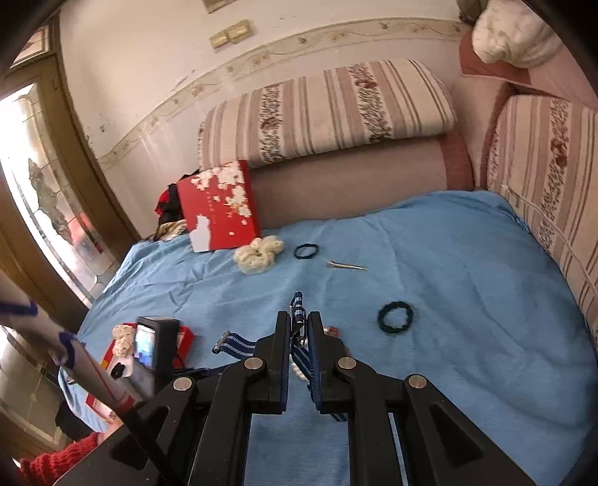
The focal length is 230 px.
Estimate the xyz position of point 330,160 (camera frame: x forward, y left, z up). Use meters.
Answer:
(0.565, -0.092, 0.255)

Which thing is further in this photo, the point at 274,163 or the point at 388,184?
the point at 274,163

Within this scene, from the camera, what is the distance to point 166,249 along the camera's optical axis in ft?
2.46

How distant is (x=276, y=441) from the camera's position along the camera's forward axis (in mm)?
229

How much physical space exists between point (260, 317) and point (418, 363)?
0.920ft

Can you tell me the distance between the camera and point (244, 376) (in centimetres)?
7.0

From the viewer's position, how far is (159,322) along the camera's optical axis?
0.621ft

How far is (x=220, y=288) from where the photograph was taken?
51.1cm

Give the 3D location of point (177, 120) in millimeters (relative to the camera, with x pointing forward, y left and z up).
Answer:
(809, 537, 622)

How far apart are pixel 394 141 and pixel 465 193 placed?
22.6 centimetres

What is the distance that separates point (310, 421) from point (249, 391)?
0.25 metres

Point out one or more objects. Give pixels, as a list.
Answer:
- blue-and-white striped strap [299, 310]

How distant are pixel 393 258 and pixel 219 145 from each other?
56.1 centimetres

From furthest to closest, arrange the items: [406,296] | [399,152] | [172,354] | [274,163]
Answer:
[274,163] > [399,152] > [406,296] > [172,354]

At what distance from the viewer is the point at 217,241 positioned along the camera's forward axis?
0.65 metres

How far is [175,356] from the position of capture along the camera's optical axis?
19.3 centimetres

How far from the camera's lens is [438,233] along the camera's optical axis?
0.42m

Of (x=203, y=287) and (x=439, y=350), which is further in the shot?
(x=203, y=287)
